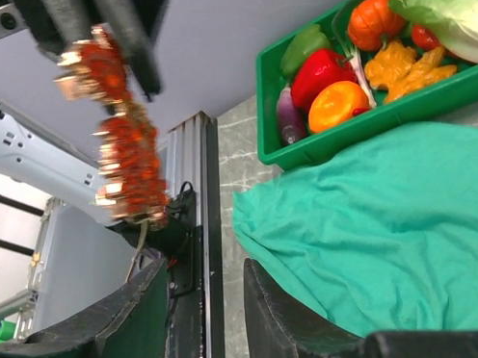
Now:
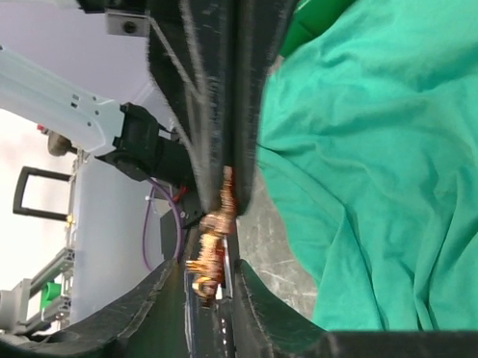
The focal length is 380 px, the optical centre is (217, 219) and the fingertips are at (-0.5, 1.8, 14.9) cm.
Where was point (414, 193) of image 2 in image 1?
[384, 315]
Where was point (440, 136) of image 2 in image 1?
[406, 272]
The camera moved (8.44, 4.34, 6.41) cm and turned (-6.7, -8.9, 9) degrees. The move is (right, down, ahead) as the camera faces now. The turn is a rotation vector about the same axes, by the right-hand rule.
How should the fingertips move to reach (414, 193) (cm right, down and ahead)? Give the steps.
Match in image 1: (384, 315)
Lens distortion: small
With the camera's turn undone = (384, 315) rotated by (6.7, 8.9, -9) degrees = (467, 242)
Parallax in x = 467 - 414 = 53 px
Pixels from centre = 467 - 217 = 250 px
Depth = (focal length * move right - pixels from centre * move ahead) / parallax = (380 * 8.44 - 250 * 6.41) / 53 = (3207.2 - 1602.5) / 53 = 1604.7 / 53 = 30.3 cm
Right of the camera = (x - centre x) * depth / focal length = (414 - 217) * 30.3 / 380 = 15.7 cm
Down from the camera = (y - centre y) * depth / focal length = (193 - 219) * 30.3 / 380 = -2.1 cm
Offset = (right, down, depth) - fingertips = (15.7, -2.1, 30.3) - (-0.5, 1.8, 14.9) = (16.2, -3.9, 15.4) cm
Would closing now pinch that exact spot? no
